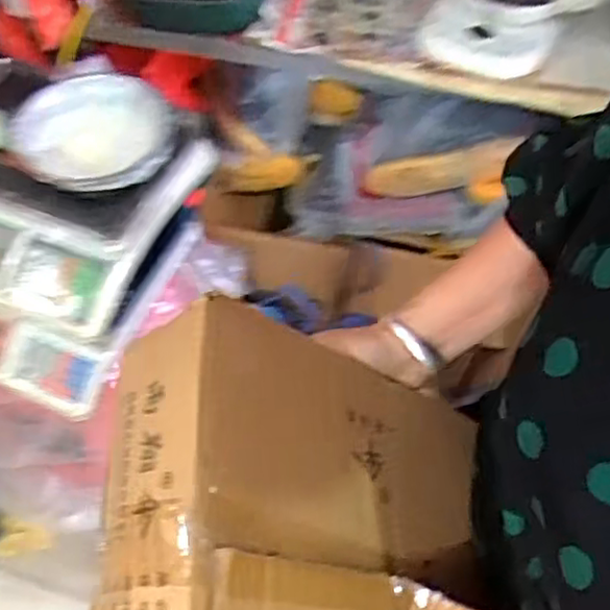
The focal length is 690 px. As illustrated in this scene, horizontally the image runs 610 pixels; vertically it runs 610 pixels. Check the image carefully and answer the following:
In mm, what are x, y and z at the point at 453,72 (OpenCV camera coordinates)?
(188, -306, 983)

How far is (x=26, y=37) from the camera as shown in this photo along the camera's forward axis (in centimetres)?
99.6

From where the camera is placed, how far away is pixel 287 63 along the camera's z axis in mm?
1044

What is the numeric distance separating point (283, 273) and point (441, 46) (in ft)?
1.489

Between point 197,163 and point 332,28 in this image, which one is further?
point 332,28

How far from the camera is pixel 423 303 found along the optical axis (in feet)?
1.642

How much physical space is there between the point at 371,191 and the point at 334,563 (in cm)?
87.1

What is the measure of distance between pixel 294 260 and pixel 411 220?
20.7 cm

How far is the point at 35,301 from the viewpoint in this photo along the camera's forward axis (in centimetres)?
83.2

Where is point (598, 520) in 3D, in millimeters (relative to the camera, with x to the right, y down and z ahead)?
(111, 85, 285)

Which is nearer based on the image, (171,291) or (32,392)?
(32,392)

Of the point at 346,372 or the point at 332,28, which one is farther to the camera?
the point at 332,28

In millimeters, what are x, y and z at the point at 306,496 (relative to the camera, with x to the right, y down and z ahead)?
(-1, 112, 399)

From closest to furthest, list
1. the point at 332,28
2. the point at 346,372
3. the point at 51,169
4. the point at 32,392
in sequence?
the point at 346,372 → the point at 51,169 → the point at 32,392 → the point at 332,28

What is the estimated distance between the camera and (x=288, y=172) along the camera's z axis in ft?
4.121

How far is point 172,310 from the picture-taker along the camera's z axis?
102.3cm

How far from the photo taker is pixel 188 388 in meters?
0.375

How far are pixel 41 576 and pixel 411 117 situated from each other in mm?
1045

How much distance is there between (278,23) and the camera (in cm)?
99.9

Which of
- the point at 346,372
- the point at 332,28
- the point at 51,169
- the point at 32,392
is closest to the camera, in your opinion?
the point at 346,372

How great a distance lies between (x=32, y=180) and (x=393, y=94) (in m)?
0.603

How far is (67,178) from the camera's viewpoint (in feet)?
2.491

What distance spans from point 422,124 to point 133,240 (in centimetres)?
51.6
